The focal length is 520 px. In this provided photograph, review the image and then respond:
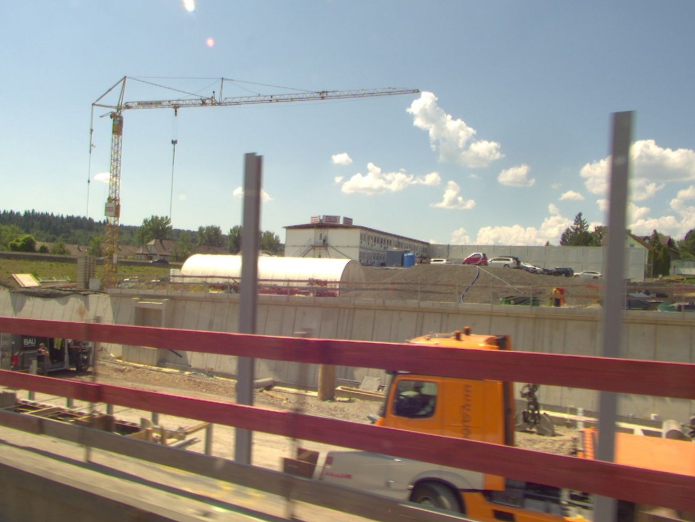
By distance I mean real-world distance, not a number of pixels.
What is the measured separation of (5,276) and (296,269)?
46035 mm

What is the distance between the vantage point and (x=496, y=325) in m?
27.7

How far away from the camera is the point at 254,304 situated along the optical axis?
8.34 meters

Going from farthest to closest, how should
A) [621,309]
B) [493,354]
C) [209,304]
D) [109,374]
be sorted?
1. [209,304]
2. [109,374]
3. [493,354]
4. [621,309]

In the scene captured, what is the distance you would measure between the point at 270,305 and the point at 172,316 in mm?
7917

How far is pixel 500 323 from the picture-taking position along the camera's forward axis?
27649mm

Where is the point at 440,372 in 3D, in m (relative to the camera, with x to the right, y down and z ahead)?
(1.78, 2.09, 10.25)

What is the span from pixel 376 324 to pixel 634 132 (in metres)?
24.7

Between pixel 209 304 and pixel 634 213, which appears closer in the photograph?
pixel 634 213

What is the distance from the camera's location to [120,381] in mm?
23930

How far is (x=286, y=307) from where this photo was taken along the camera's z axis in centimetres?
3257

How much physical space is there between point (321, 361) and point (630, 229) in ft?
75.4

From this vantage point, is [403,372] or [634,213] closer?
[634,213]

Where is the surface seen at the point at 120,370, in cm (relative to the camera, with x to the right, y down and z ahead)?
(-1400, 649, 3067)

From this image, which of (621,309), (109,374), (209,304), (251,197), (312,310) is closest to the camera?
(621,309)

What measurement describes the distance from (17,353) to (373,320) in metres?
18.5

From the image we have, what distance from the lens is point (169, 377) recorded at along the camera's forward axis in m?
28.3

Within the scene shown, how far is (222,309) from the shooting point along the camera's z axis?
34175mm

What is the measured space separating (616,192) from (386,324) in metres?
24.3

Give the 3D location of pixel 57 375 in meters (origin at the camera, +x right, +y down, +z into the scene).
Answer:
(-14.46, 5.49, 24.50)

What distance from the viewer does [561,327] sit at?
26423 mm

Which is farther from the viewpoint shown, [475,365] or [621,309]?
[475,365]

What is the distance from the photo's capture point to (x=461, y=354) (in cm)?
1017
